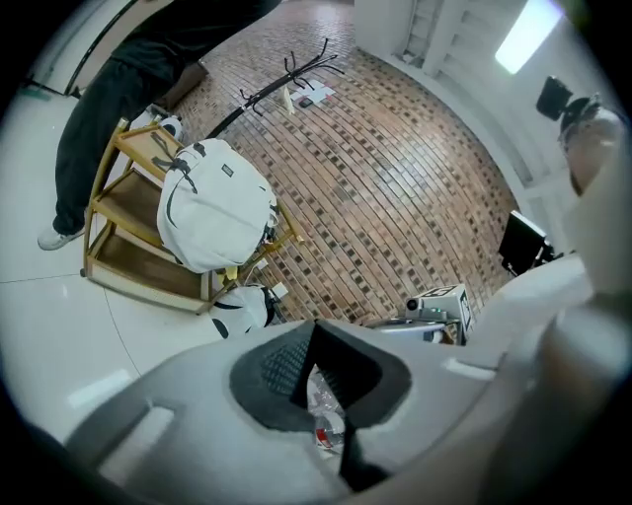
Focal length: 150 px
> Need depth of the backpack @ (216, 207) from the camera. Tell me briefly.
Around 351 millimetres.
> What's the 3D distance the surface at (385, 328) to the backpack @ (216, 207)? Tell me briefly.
Best guess: 444 millimetres.
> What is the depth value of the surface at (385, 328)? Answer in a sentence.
The depth is 130 millimetres.
